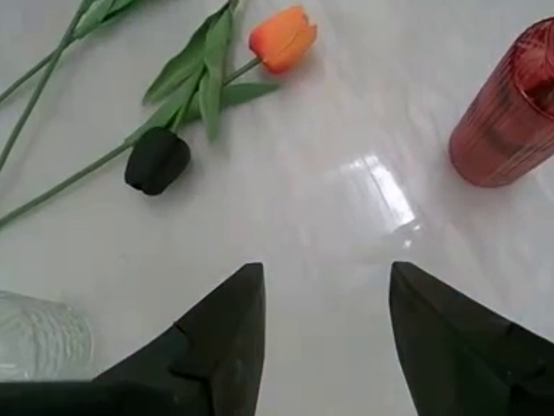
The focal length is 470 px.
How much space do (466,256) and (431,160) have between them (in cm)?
6.5

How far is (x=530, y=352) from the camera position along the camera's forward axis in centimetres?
6.5

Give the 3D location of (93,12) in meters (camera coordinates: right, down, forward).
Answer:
(-0.138, -0.147, 0.354)

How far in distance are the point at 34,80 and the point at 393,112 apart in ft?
0.877

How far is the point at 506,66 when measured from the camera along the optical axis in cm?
21.4

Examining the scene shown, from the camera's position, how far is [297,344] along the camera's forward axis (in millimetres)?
291

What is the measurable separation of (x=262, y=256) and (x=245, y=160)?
0.219 feet

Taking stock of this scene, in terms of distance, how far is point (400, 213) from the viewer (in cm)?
30.2

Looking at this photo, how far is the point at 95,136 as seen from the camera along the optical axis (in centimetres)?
34.1

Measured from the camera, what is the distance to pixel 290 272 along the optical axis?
30.2cm

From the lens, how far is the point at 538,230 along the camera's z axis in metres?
0.289

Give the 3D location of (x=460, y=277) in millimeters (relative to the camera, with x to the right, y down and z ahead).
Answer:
(113, 42, 288)

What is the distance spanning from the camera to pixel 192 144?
330mm

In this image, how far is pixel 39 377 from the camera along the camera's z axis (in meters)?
0.243

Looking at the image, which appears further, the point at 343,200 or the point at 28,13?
the point at 28,13

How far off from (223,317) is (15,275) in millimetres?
302

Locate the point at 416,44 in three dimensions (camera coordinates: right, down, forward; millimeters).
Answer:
(98, -114, 327)

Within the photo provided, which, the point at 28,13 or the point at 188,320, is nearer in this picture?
the point at 188,320

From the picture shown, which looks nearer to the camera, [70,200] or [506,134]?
[506,134]

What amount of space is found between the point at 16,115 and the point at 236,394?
351 millimetres

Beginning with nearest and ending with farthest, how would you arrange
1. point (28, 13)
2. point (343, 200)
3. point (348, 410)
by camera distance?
point (348, 410) → point (343, 200) → point (28, 13)

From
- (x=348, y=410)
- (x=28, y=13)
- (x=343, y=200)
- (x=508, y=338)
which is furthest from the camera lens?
(x=28, y=13)

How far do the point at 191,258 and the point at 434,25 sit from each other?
232 mm
